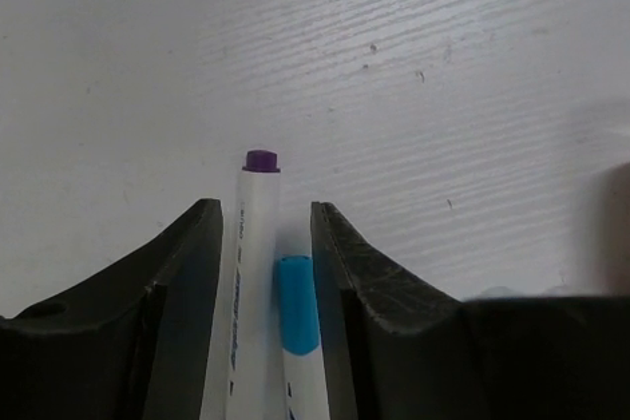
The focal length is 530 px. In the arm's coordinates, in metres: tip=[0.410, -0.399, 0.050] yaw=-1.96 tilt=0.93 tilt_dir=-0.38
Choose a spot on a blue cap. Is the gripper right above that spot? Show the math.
Blue cap: at (294, 270)
Where the gripper would land: (268, 206)
Error right in the image ≈ 0.009 m
Error up in the image ≈ -0.021 m
Image right, in the arm's axes = (cos(yaw), sin(yaw)) = (cos(-1.96), sin(-1.96)) = (-0.379, -0.925)
Image up, in the arm's axes = (-sin(yaw), cos(yaw)) = (0.925, -0.379)
Move = error right · image right + error up · image up = 0.009 · (-0.379, -0.925) + (-0.021) · (0.925, -0.379) = (-0.023, 0.000) m
New position = tip + move = (0.410, -0.399) + (-0.023, 0.000) = (0.387, -0.399) m
Distance to move = √((-0.023)² + 0.000²) = 0.023 m
Lined up (within 0.02 m)? 0.023 ≥ 0.02, so no
